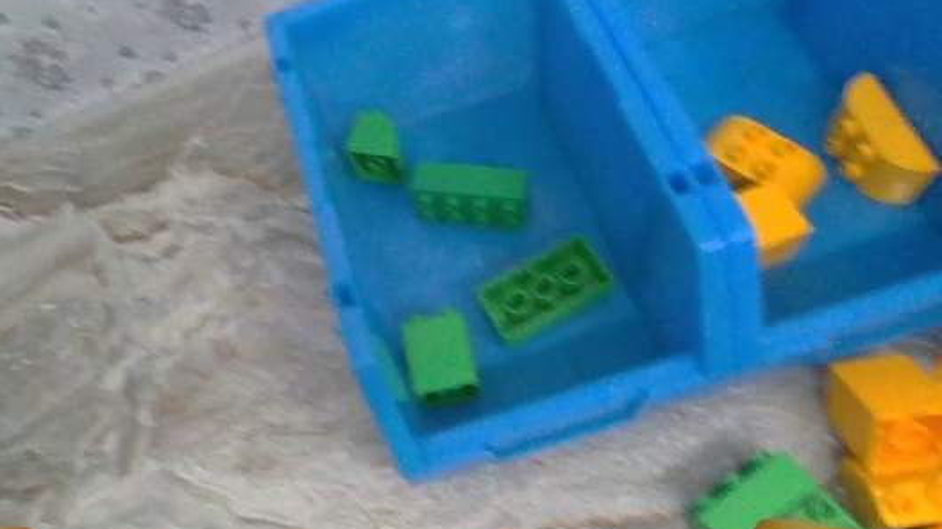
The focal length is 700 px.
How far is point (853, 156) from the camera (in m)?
0.367
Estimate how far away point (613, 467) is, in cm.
34.7
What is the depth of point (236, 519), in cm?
37.9
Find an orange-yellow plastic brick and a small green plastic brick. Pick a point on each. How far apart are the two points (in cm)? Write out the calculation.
Orange-yellow plastic brick: pixel (883, 156), depth ≈ 34.6 cm
Small green plastic brick: pixel (567, 279), depth ≈ 37.5 cm
Gap in the image plane ≈ 16.3 cm
Depth gap = 37.5 − 34.6 = 2.9 cm
Straight-line distance = √(gap in the image plane² + depth gap²) = √(16.3² + 2.9²) = 16.6 cm
